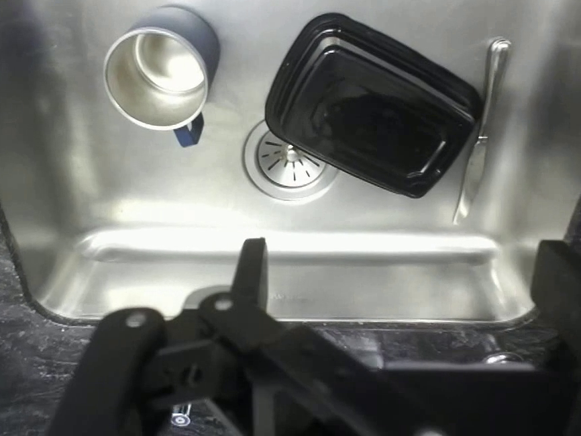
### The mug at column 162, row 58 and the metal utensil at column 498, row 48: distance, in mm? Roughly is fine. Answer in a sentence.
Going straight from the mug at column 162, row 58 to the metal utensil at column 498, row 48 covers 344 mm.

### Please estimate the real-world length of the black container at column 370, row 107, taking its longest visible dimension. I need it in mm. Roughly is fine. Answer in a sentence.
The longest visible dimension of the black container at column 370, row 107 is 204 mm.

### Depth of the black container at column 370, row 107 from the viewer, in mm? Roughly is fine. Answer in a sentence.
Looking through the camera, the black container at column 370, row 107 is about 485 mm away.

### width check, the black container at column 370, row 107 vs 300 mm: is it wider
No

